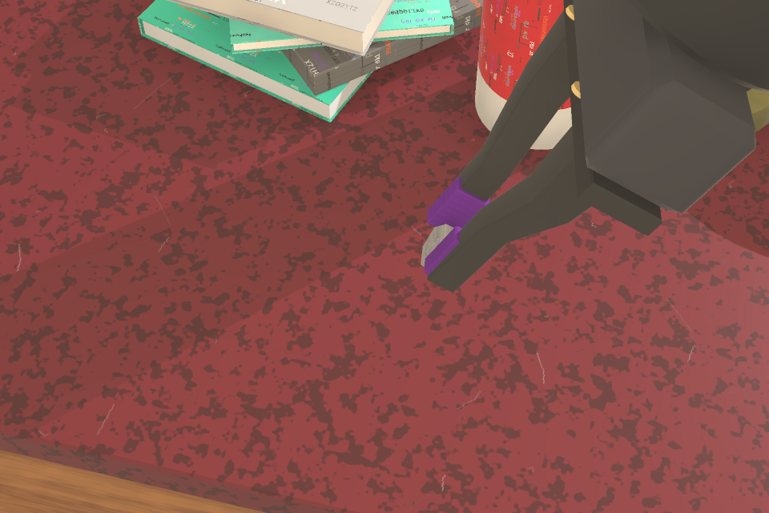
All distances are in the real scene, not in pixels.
the point at x=237, y=30 to the point at x=340, y=57 straight line - 7.3 centimetres.
measured depth of the point at x=432, y=269 - 36.3 centimetres.
camera-to-point at x=304, y=71 distance - 85.6 centimetres.
the point at x=340, y=57 camera range - 85.3 centimetres.
distance the point at x=304, y=71 to the point at x=395, y=118 - 7.1 centimetres.
range the point at x=432, y=269 to the point at x=376, y=60 - 52.2 centimetres.
